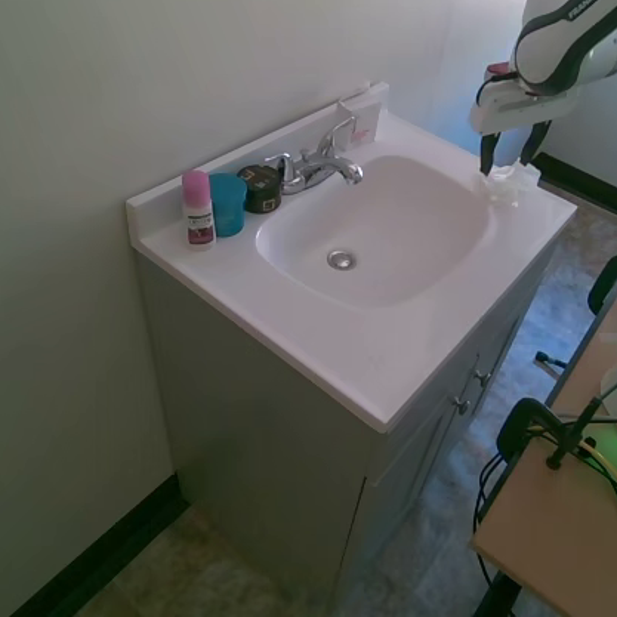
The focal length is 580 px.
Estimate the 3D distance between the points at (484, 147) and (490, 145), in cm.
2.1
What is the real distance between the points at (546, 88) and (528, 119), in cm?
20.2
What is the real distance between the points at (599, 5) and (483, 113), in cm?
25.6
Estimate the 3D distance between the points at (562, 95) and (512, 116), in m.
0.101
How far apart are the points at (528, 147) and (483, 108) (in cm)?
17.5
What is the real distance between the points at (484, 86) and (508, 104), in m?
0.055
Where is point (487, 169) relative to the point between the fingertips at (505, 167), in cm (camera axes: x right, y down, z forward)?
-3.9, 0.8, -3.4
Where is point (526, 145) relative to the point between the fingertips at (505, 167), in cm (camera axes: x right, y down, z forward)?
3.6, -3.9, -0.5
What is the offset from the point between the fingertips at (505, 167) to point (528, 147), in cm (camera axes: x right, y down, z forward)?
3.9, -3.5, -1.1
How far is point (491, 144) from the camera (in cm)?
95.9
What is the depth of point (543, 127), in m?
0.992
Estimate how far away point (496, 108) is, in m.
0.896
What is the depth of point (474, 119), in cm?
91.4
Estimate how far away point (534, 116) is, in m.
0.949
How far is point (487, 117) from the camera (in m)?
0.900
